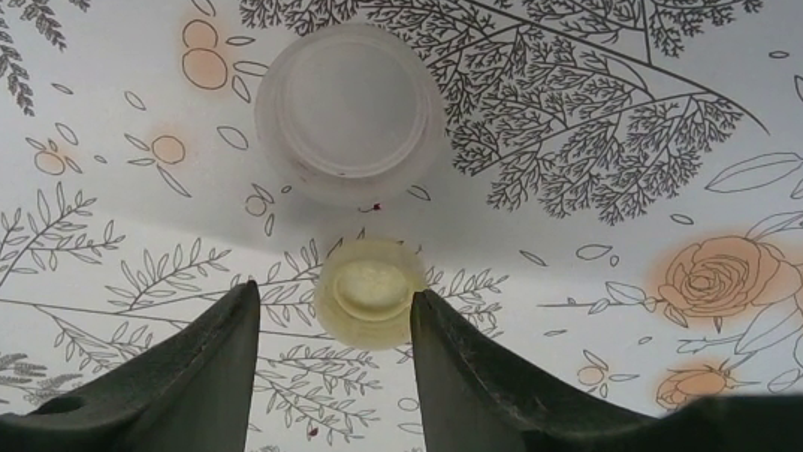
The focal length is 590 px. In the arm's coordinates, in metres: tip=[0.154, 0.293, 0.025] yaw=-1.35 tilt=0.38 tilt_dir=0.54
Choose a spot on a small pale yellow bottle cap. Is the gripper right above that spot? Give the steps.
Small pale yellow bottle cap: at (370, 282)
Spot straight below the gripper: (340, 271)
Error right in the picture ≈ 0.008 m
Error up in the picture ≈ -0.003 m
Picture right, in the arm's axes = (cos(yaw), sin(yaw)) = (cos(-1.35), sin(-1.35)) = (0.219, -0.976)
Picture up, in the arm's axes = (-sin(yaw), cos(yaw)) = (0.976, 0.219)
Move = error right × picture right + error up × picture up = 0.008 × (0.219, -0.976) + (-0.003) × (0.976, 0.219) = (-0.001, -0.008) m
Target = tip + move = (0.154, 0.293) + (-0.001, -0.008) = (0.153, 0.285) m
Length of the move = √((-0.001)² + (-0.008)²) = 0.008 m
Lined up (within 0.02 m)? 0.008 < 0.02, so yes
